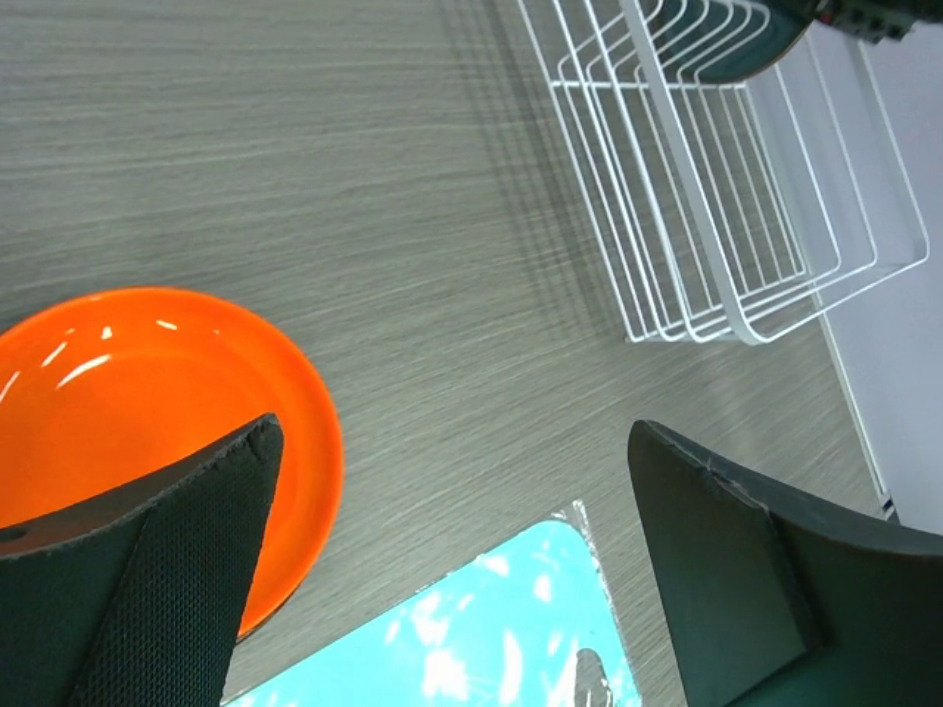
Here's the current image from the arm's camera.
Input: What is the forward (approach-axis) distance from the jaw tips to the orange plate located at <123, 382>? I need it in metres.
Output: approx. 0.067m
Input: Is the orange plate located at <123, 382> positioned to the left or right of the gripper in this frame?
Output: left
